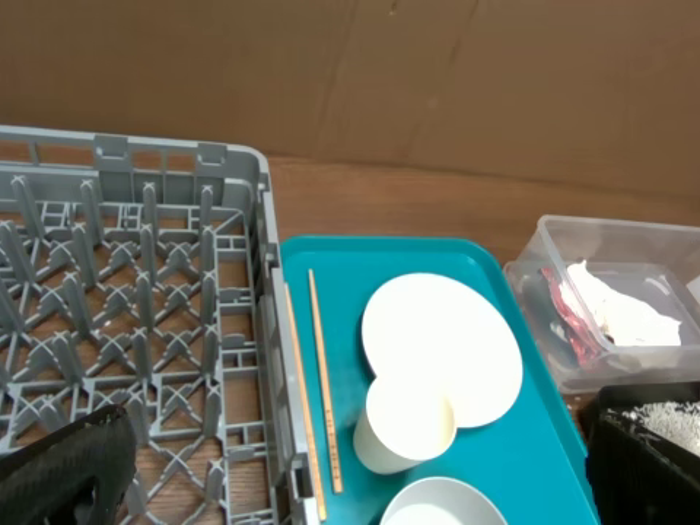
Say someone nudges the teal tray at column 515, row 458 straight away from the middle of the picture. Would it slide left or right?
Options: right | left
right
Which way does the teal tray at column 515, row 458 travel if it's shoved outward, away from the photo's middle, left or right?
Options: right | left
right
